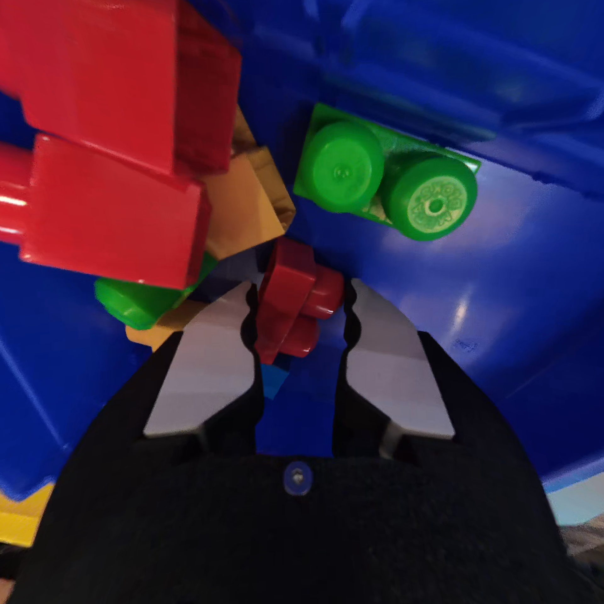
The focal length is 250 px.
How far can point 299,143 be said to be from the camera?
11.0 cm

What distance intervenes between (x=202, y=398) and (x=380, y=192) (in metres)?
0.093

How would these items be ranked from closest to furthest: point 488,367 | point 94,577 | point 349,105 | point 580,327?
point 94,577, point 349,105, point 580,327, point 488,367

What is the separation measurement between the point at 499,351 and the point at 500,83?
163mm

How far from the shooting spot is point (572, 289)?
5.14 inches

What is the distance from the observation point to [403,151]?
90 mm

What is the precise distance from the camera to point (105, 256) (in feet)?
0.217

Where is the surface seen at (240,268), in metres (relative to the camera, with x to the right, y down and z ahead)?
(-0.036, -0.020, 0.150)

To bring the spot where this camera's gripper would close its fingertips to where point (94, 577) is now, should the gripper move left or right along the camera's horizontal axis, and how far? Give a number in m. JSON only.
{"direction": "left", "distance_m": 0.030}

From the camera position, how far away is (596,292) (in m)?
0.130

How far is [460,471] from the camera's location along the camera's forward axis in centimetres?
5.4

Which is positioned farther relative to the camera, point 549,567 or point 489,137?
point 489,137

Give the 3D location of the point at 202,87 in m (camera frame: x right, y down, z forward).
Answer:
(-0.028, -0.061, 0.072)

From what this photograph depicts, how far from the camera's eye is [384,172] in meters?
0.094

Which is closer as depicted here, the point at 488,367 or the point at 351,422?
the point at 351,422

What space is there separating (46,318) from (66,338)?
0.058 ft

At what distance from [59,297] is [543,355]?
262 mm

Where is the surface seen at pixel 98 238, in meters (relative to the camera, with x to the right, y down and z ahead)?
(-0.052, -0.016, 0.065)

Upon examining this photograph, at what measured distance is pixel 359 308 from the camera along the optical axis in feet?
0.337

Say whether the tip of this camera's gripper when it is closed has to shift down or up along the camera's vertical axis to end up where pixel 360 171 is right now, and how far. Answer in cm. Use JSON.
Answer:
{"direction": "up", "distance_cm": 3.1}

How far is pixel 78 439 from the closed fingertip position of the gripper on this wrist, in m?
0.160

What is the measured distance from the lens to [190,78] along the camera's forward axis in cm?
7.0

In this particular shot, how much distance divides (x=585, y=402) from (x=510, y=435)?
0.134 metres

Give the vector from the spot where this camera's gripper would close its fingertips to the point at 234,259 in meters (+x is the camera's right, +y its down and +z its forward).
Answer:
(-0.038, -0.015, 0.004)

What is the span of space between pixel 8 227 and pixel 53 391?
0.100 m

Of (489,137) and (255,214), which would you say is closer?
(489,137)

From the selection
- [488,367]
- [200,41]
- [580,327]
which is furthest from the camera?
[488,367]
